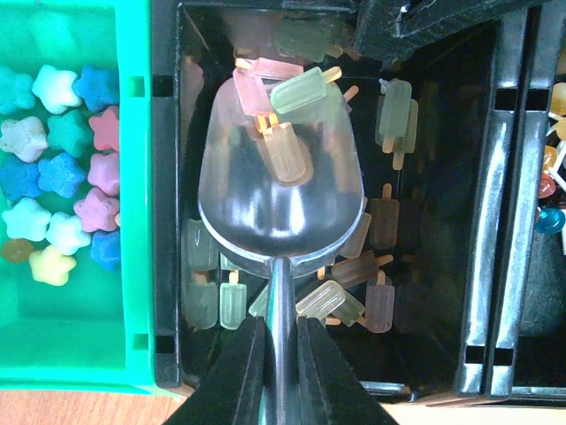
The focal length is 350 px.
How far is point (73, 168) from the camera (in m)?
0.175
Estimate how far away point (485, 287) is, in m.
0.119
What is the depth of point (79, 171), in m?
0.176
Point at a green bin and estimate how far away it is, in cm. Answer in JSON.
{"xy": [135, 221], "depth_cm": 11.5}
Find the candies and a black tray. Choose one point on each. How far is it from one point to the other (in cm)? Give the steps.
Candies: at (62, 168), depth ~ 17.4 cm
Black tray: at (490, 221), depth ~ 11.6 cm
Offset across the image ~ 18.4 cm
Depth offset = 17.4 - 11.6 = 5.8 cm
Total distance = sqrt(offset across the image**2 + depth offset**2) = sqrt(18.4**2 + 5.8**2) = 19.3 cm
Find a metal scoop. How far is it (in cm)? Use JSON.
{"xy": [265, 221], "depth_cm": 11.6}
